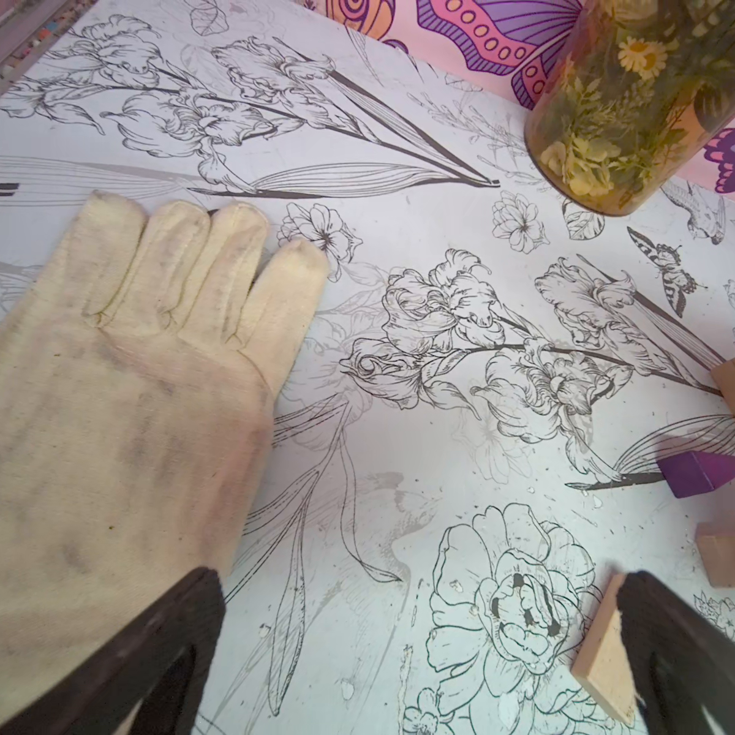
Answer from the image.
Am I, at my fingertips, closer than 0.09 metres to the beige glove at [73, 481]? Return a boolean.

false

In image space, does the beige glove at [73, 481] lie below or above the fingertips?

above

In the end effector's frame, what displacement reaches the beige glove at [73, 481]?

left by 0.151 metres, down by 0.036 metres, forward by 0.075 metres

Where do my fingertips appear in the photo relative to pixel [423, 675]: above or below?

above

